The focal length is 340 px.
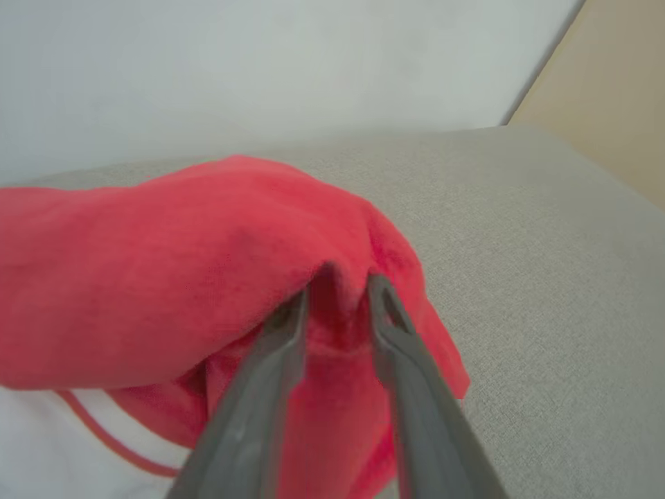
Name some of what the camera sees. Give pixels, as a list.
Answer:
- cushion [564, 229]
- red clothing [149, 263]

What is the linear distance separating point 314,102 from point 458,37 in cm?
32.0

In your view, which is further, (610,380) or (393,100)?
(393,100)

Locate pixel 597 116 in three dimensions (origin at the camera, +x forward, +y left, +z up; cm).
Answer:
(68.2, -55.4, 28.1)

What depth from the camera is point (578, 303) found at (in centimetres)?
31.2

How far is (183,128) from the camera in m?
0.48

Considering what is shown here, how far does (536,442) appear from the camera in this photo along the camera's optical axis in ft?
0.65

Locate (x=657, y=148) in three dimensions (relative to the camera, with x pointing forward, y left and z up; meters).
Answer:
(0.614, -0.630, 0.199)

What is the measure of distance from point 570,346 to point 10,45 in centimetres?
57.8

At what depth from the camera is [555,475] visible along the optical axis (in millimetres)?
188

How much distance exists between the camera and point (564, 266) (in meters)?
0.34

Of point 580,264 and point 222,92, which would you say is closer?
point 580,264

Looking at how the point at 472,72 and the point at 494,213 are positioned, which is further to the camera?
the point at 472,72

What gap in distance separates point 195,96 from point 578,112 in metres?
0.76

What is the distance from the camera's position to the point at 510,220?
0.38 metres

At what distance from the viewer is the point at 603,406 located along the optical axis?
0.24 m

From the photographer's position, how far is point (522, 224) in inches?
14.91

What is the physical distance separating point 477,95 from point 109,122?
74.8 centimetres
